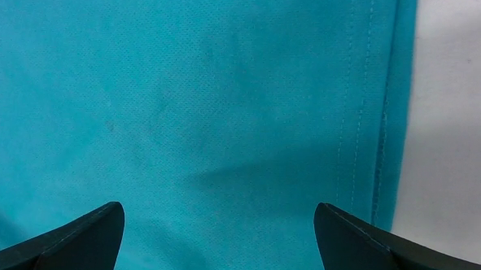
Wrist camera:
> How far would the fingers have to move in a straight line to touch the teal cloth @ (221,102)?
5.4 centimetres away.
